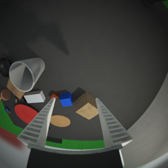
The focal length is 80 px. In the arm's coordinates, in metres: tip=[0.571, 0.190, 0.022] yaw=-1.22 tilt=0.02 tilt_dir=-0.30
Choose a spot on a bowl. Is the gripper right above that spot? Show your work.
Bowl: at (4, 66)
Going straight down, the gripper lands at: (75, 74)
Error right in the image: about -0.269 m
Error up in the image: about 0.044 m
Image right, in the arm's axes = (cos(yaw), sin(yaw)) = (cos(-1.22), sin(-1.22)) = (0.344, -0.939)
Image up, in the arm's axes = (-sin(yaw), cos(yaw)) = (0.939, 0.344)
Move = error right * image right + error up * image up = -0.269 * (0.344, -0.939) + 0.044 * (0.939, 0.344) = (-0.051, 0.268) m
Goal = tip + move = (0.571, 0.190) + (-0.051, 0.268) = (0.520, 0.458) m
Distance to move = sqrt((-0.051)^2 + 0.268^2) = 0.273 m
Lined up (within 0.02 m)? 0.273 >= 0.02, so no
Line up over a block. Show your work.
Block: at (66, 99)
Going straight down, the gripper lands at: (75, 74)
Error right in the image: about -0.026 m
Error up in the image: about -0.068 m
Image right, in the arm's axes = (cos(yaw), sin(yaw)) = (cos(-1.22), sin(-1.22)) = (0.344, -0.939)
Image up, in the arm's axes = (-sin(yaw), cos(yaw)) = (0.939, 0.344)
Move = error right * image right + error up * image up = -0.026 * (0.344, -0.939) + (-0.068) * (0.939, 0.344) = (-0.073, 0.001) m
Goal = tip + move = (0.571, 0.190) + (-0.073, 0.001) = (0.498, 0.191) m
Distance to move = sqrt((-0.073)^2 + 0.001^2) = 0.073 m
Lined up before moving (within 0.02 m)? 0.073 >= 0.02, so no
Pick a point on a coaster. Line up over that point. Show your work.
Coaster: at (59, 120)
Going straight down, the gripper lands at: (75, 74)
Error right in the image: about -0.070 m
Error up in the image: about -0.227 m
Image right, in the arm's axes = (cos(yaw), sin(yaw)) = (cos(-1.22), sin(-1.22)) = (0.344, -0.939)
Image up, in the arm's axes = (-sin(yaw), cos(yaw)) = (0.939, 0.344)
Move = error right * image right + error up * image up = -0.070 * (0.344, -0.939) + (-0.227) * (0.939, 0.344) = (-0.237, -0.012) m
Goal = tip + move = (0.571, 0.190) + (-0.237, -0.012) = (0.334, 0.178) m
Distance to move = sqrt((-0.237)^2 + (-0.012)^2) = 0.237 m
Lined up before moving (within 0.02 m)? 0.237 >= 0.02, so no
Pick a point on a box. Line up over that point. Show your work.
Box: at (86, 106)
Going straight down, the gripper lands at: (75, 74)
Error right in the image: about 0.034 m
Error up in the image: about -0.074 m
Image right, in the arm's axes = (cos(yaw), sin(yaw)) = (cos(-1.22), sin(-1.22)) = (0.344, -0.939)
Image up, in the arm's axes = (-sin(yaw), cos(yaw)) = (0.939, 0.344)
Move = error right * image right + error up * image up = 0.034 * (0.344, -0.939) + (-0.074) * (0.939, 0.344) = (-0.058, -0.057) m
Goal = tip + move = (0.571, 0.190) + (-0.058, -0.057) = (0.513, 0.133) m
Distance to move = sqrt((-0.058)^2 + (-0.057)^2) = 0.081 m
Lined up before moving (within 0.02 m)? 0.081 >= 0.02, so no
